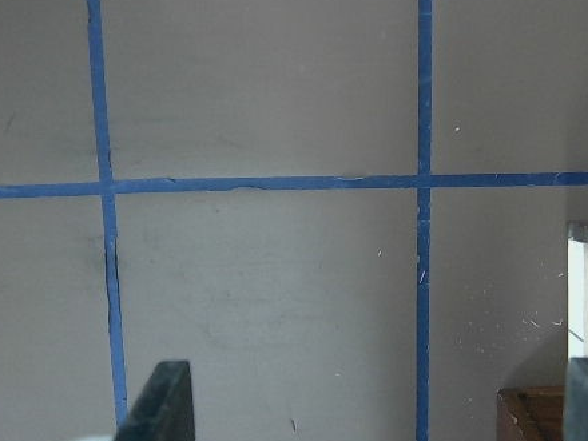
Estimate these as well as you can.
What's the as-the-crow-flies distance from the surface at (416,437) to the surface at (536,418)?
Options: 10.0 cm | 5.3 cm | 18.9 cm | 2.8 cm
10.0 cm
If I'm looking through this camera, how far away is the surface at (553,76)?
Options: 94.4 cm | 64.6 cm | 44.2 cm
44.2 cm
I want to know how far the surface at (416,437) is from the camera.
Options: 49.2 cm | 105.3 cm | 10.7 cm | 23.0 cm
49.2 cm
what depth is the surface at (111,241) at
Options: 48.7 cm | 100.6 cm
48.7 cm
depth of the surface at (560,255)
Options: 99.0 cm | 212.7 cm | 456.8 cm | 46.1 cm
46.1 cm
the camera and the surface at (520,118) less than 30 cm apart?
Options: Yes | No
No
